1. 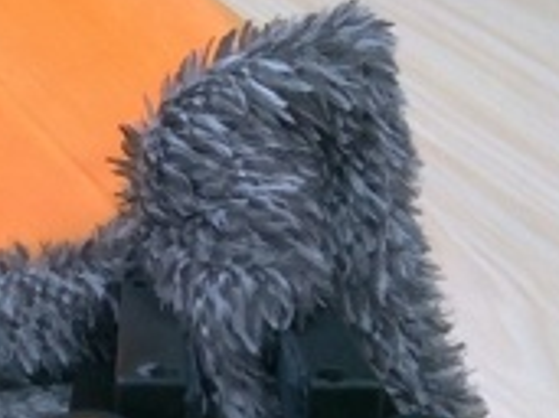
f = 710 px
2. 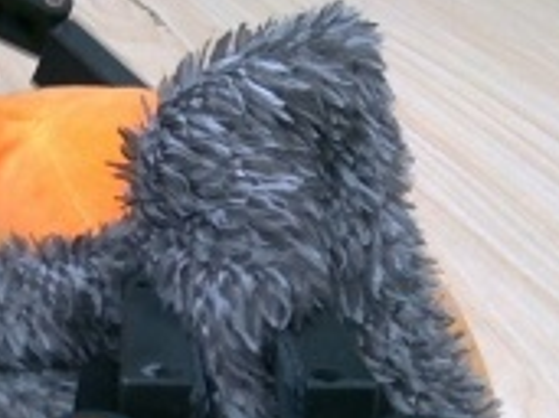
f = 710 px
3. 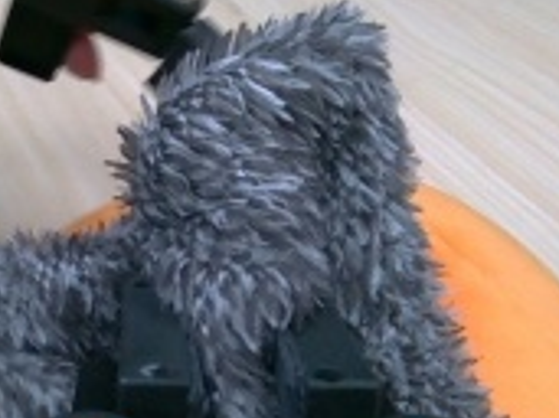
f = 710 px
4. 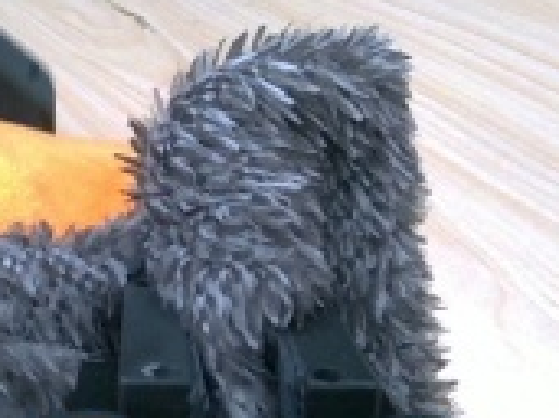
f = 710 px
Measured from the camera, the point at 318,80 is 9.3 centimeters away.
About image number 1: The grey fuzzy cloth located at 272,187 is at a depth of 9.1 centimeters.
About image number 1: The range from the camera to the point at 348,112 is 9.5 centimeters.
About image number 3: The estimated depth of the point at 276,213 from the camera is 9.1 centimeters.
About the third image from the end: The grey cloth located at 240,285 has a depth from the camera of 8.6 centimeters.
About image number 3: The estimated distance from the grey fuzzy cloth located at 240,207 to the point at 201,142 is 1.0 centimeters.
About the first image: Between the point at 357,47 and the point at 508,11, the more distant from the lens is the point at 508,11.
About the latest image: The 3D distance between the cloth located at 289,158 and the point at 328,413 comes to 3.4 centimeters.
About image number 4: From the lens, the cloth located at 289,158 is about 9.4 centimeters away.
